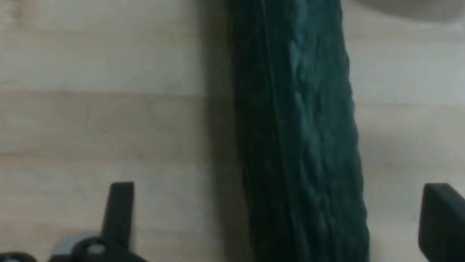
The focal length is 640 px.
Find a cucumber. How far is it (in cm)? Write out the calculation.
Location: (297, 134)
Endpoints: (232, 70), (347, 57)
Apparent size = sqrt((347 - 232)**2 + (70 - 57)**2) = 116 px
Real size ~ 3.6 cm
Distance = focal length * real size / apparent size = 640 * 3.6 / 116 = 19.9 cm
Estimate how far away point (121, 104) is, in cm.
23.4
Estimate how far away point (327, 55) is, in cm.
20.0
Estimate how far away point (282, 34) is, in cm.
20.0
